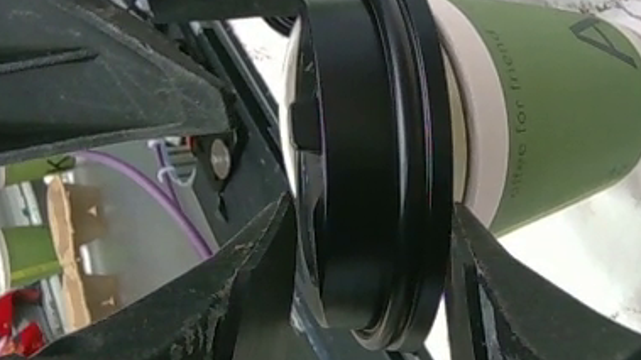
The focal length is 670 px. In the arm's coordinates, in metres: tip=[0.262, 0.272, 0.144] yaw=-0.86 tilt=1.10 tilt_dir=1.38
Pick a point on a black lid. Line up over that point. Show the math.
Black lid: at (369, 110)
Going straight down, the gripper lands at: (368, 214)
Error right in the image ≈ 0.000 m
Error up in the image ≈ 0.023 m
Image right, in the arm's axes = (cos(yaw), sin(yaw)) = (cos(-0.86), sin(-0.86)) = (0.652, -0.758)
Image up, in the arm's axes = (-sin(yaw), cos(yaw)) = (0.758, 0.652)
Move = error right · image right + error up · image up = 0.000 · (0.652, -0.758) + 0.023 · (0.758, 0.652) = (0.017, 0.015) m
Goal = tip + move = (0.262, 0.272) + (0.017, 0.015) = (0.279, 0.287) m
Distance to move = √(0.017² + 0.015²) = 0.023 m
Lined up already (within 0.02 m)? 0.023 ≥ 0.02, so no
